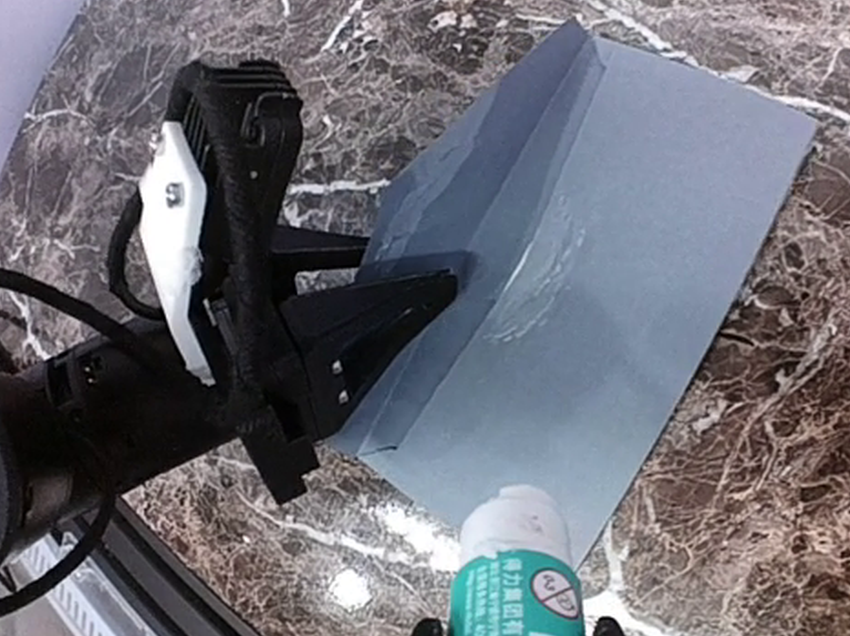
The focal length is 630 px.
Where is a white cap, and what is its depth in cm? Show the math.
Location: (520, 518)
Opposite edges: (464, 525), (566, 525)
Span in the image = 566 - 464 = 102 px
True span: about 1.9 cm
Depth = focal length * true span / span in the image = 630 * 1.9 / 102 = 11.7 cm
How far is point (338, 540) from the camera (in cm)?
26.9
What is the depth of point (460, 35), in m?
0.295
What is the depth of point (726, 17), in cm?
24.8
